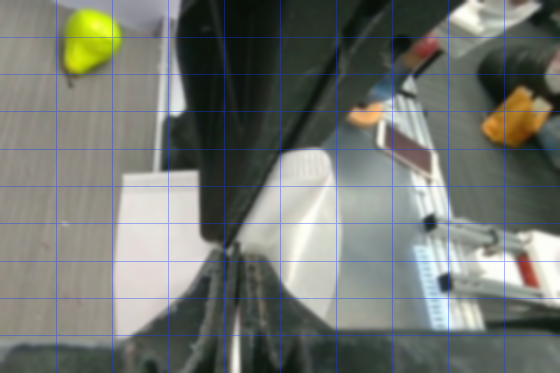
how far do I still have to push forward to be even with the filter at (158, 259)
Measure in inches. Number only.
0.4
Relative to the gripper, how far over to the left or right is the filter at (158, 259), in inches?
left 1.1
